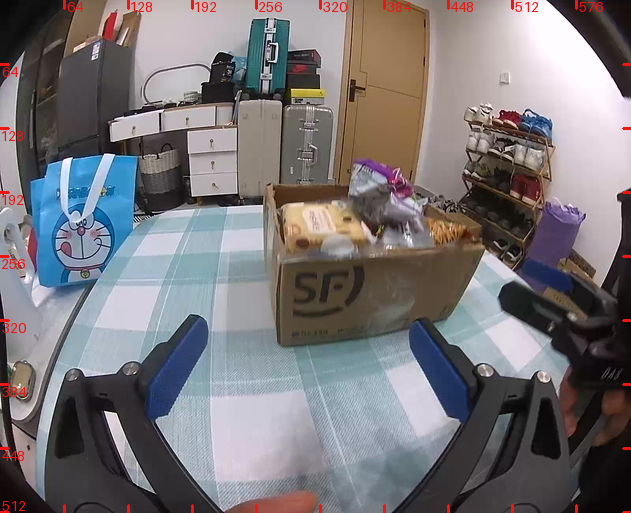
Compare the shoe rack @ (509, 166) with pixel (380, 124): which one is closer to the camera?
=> The shoe rack @ (509, 166)
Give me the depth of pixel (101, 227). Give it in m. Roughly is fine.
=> 0.5 m
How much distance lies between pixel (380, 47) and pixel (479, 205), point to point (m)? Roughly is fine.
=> 2.5 m
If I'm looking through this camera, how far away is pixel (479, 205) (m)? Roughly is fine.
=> 2.3 m
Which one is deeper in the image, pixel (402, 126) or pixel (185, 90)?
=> Pixel (402, 126)
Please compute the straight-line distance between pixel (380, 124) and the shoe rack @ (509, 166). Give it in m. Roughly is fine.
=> 1.8 m
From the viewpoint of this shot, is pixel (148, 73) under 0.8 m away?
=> No
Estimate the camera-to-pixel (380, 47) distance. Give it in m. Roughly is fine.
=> 2.3 m
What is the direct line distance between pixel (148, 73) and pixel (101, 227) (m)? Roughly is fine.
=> 2.9 m
